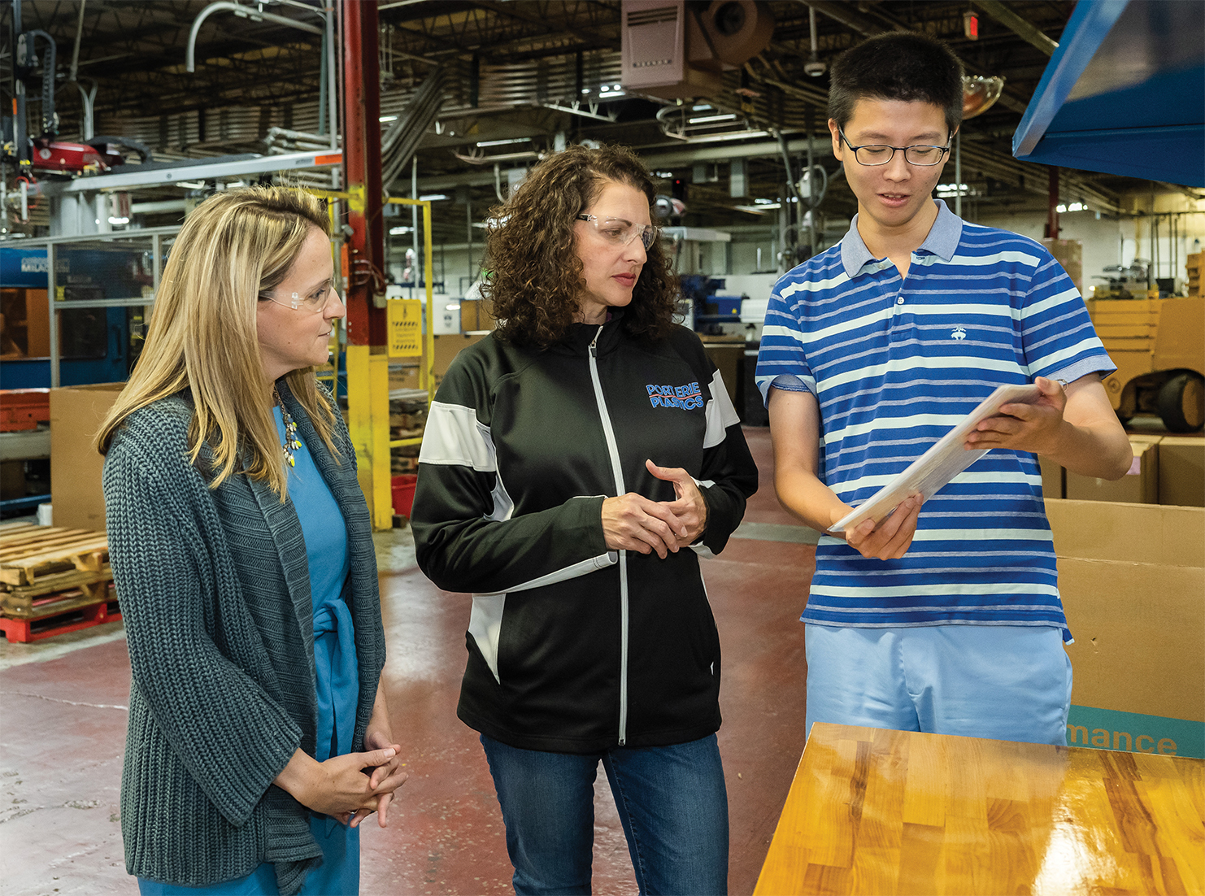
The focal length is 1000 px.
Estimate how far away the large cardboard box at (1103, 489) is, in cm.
382.4
